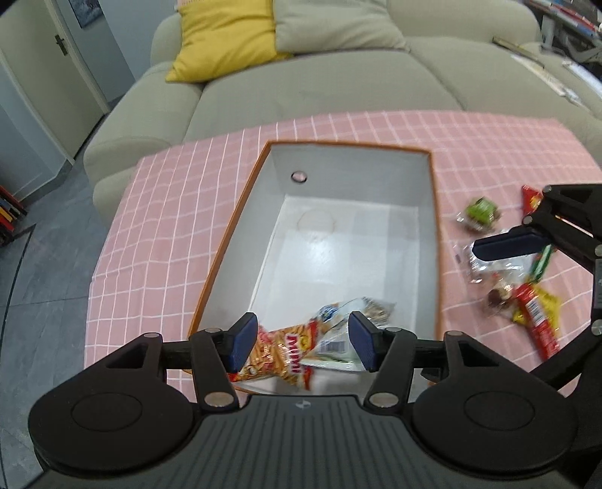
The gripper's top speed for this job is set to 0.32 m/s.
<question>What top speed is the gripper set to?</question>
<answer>0.32 m/s</answer>
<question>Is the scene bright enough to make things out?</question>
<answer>Yes, it is evenly lit and most things are easy to make out.</answer>
<question>Tell which is farther away: the pink checked tabletop at x=162, y=226 or pixel x=183, y=166.</question>
<answer>It would be pixel x=183, y=166.</answer>
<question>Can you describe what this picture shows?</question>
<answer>A black gripper with blue fingertips is over an open white box holding a few snack packets, on a pink checked tabletop with more packets to the right and a pale sofa behind.</answer>
<question>is pixel x=470, y=460 nearer to camera compared to the orange-rimmed white box at x=435, y=241</question>
<answer>Yes.</answer>
<question>How much farther than the point at x=280, y=356 is pixel x=295, y=290 from the camera? Measure in inches.</question>
<answer>Roughly 3.1 inches.</answer>
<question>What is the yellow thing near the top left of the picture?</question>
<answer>It is a yellow cushion on the sofa.</answer>
